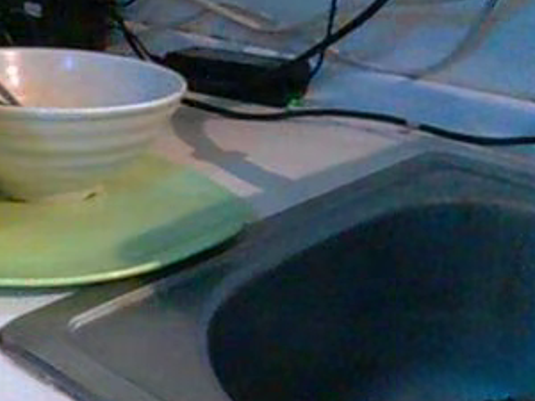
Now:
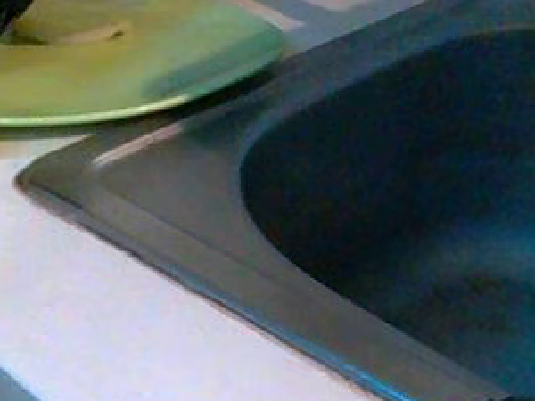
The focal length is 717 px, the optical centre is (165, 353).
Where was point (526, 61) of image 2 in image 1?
[463, 229]
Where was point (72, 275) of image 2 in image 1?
out of view
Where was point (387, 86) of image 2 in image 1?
[340, 250]
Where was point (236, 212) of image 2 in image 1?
[204, 377]
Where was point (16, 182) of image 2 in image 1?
out of view
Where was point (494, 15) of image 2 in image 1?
[433, 188]
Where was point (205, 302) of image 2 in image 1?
out of view
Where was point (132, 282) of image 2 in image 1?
out of view
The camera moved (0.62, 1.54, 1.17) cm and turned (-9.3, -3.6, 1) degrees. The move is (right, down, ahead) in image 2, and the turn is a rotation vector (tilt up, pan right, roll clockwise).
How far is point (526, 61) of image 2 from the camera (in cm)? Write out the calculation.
Match in image 1: (463, 229)
Lens distortion: small
Corrected for the turn = (463, 229) rotated by (9.3, 3.6, -1) degrees = (529, 93)
Disparity in y = 93 − 61 = 32 px
Pixels from centre = 93 − 353 = -260 px
Depth = (focal length × move down − pixels from centre × move ahead) / disparity = (717 × 1.54 − (-260) × 1.17) / 32 = (1104.18 − (-304.2)) / 32 = 1408.38 / 32 = 44.0 cm
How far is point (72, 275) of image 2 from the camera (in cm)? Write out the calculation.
Match in image 1: out of view, so can't triangulate
Estimated depth ≈ 23.7 cm
